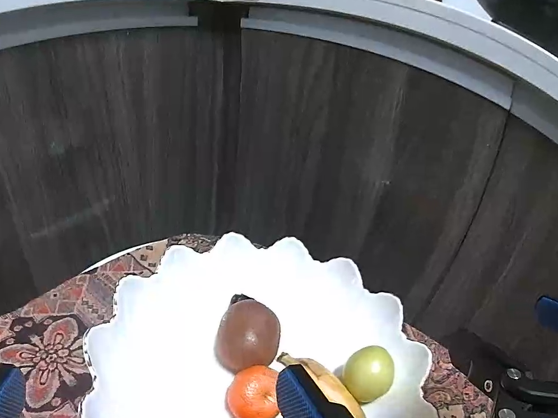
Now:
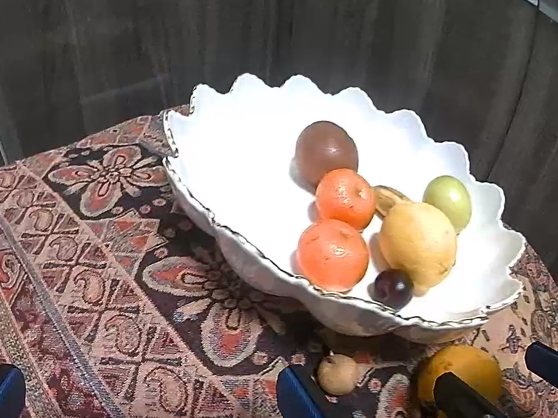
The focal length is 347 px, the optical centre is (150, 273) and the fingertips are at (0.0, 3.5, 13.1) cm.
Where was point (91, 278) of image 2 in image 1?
out of view
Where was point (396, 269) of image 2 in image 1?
out of view
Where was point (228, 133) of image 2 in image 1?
[152, 328]
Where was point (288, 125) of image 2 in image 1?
[217, 294]
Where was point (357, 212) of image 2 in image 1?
[262, 414]
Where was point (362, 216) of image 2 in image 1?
[269, 414]
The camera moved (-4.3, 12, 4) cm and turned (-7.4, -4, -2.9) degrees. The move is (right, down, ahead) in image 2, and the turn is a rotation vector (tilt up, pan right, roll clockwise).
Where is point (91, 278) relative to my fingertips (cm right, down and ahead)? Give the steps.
Same point in image 1: out of view, so can't triangulate
Estimated depth ≈ 21.9 cm
Right of the camera = (x - centre x) · depth / focal length = (91 - 150) · 21.9 / 347 = -3.7 cm
Down from the camera = (y - centre y) · depth / focal length = (278 - 273) · 21.9 / 347 = 0.3 cm
Offset = (right, down, depth) - fingertips = (-3.7, 0.3, 21.9) - (0.0, 3.5, 13.1) = (-3.7, -3.2, 8.8) cm
Would closing now pinch that exact spot? no
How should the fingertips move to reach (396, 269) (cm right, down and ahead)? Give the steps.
Same point in image 1: out of view, so can't triangulate
Estimated depth ≈ 17.3 cm
Right of the camera ≈ 15.1 cm
Down from the camera ≈ -0.2 cm
Offset = (right, down, depth) - fingertips = (15.1, -0.2, 17.3) - (0.0, 3.5, 13.1) = (15.1, -3.7, 4.2) cm
Would closing now pinch that exact spot? no
